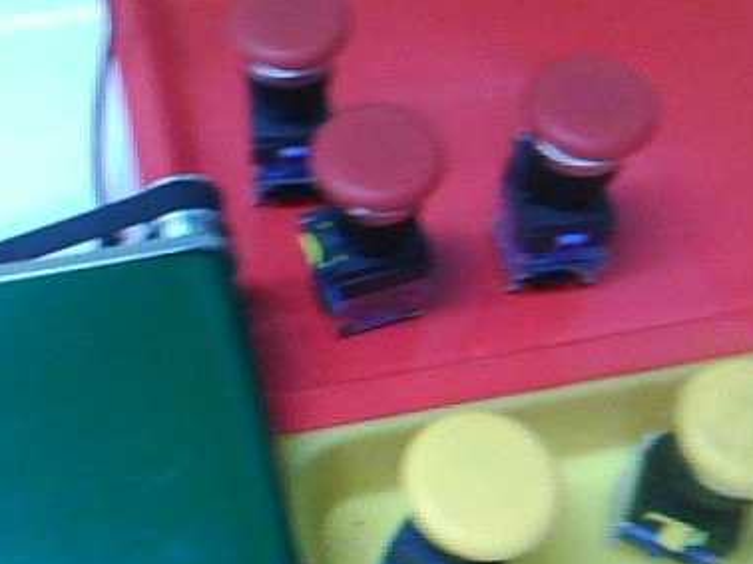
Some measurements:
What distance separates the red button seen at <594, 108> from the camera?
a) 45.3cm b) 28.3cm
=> b) 28.3cm
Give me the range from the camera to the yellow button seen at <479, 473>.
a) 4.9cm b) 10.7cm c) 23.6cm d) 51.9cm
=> c) 23.6cm
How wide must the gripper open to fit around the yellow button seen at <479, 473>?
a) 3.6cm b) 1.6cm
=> a) 3.6cm
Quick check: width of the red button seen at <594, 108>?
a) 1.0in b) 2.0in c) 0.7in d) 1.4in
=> d) 1.4in
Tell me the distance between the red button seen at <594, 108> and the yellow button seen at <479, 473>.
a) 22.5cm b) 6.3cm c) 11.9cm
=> c) 11.9cm
